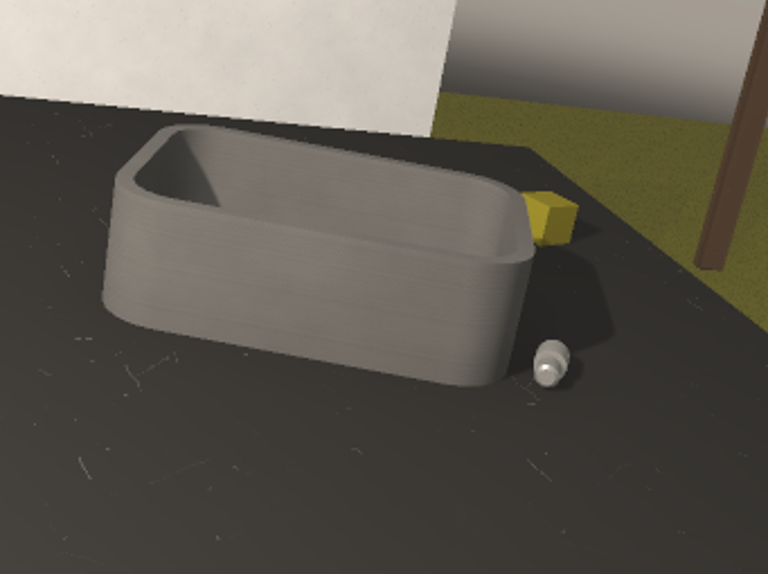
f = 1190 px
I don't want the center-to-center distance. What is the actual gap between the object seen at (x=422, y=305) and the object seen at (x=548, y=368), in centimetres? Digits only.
1
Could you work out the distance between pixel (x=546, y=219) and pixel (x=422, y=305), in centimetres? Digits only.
24
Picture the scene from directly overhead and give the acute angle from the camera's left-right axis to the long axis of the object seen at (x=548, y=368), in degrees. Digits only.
76
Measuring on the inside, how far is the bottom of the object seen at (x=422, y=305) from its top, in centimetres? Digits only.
5
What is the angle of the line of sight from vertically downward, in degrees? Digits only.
69
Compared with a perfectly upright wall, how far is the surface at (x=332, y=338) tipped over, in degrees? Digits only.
0
